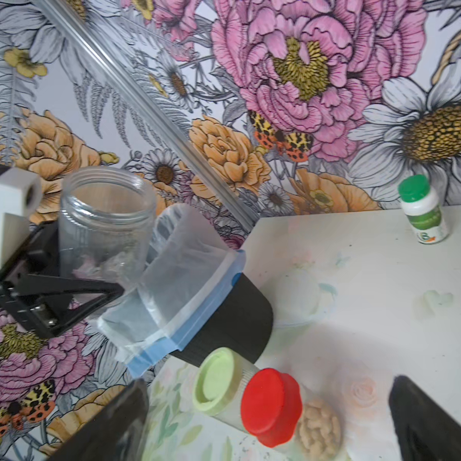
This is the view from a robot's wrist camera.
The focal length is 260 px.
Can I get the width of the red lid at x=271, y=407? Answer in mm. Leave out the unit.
68
